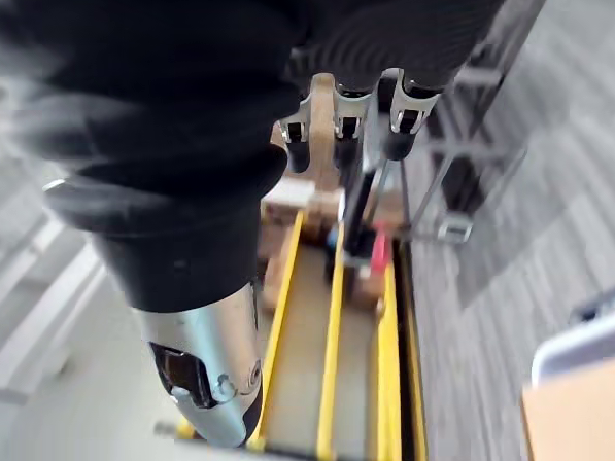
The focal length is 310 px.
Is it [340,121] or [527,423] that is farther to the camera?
[527,423]

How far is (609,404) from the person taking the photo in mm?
239

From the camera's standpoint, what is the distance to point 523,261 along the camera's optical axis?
3.881 ft

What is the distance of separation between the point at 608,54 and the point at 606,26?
0.092 metres

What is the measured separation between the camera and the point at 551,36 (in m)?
1.168

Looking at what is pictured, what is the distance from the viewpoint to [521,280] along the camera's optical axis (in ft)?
3.883

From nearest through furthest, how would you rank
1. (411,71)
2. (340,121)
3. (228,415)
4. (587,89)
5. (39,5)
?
1. (39,5)
2. (411,71)
3. (228,415)
4. (340,121)
5. (587,89)

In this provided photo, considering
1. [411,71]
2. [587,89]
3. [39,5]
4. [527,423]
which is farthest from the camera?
[587,89]

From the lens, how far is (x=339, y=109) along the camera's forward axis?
0.135m

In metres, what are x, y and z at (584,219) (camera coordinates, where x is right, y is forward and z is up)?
(0.820, 0.950, 0.032)

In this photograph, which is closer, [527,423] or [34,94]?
[34,94]

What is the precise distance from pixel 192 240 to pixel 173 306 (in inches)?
0.74

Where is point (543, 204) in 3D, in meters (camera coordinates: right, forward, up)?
(0.822, 1.120, 0.091)

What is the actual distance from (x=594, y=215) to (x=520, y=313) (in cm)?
43.1

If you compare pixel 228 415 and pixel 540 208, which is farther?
pixel 540 208

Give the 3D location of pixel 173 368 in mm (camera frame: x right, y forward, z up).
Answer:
(-36, 82, -37)

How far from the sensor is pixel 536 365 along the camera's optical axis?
35.4cm

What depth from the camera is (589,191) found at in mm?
941

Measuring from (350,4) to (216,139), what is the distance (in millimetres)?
28

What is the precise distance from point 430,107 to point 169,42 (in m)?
0.127

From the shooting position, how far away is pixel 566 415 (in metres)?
0.281

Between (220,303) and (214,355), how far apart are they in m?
0.019

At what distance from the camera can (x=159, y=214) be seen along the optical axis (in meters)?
0.051
